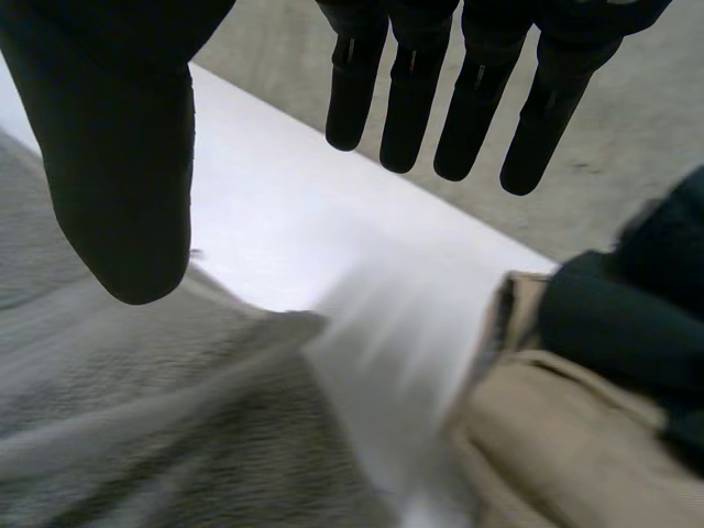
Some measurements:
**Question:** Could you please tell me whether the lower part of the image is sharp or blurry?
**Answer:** The lower part of the image looks blurry.

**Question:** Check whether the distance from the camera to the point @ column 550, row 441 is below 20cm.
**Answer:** Yep

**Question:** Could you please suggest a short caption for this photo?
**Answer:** Black robot hand above grey and tan fabric

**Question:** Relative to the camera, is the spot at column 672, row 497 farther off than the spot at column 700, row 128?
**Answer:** Nope

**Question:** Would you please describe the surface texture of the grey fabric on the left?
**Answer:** Fuzzy, with soft folds

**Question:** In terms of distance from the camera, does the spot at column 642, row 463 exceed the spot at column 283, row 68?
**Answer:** Nope

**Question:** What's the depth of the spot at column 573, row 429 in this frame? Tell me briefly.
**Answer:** 13.4cm.

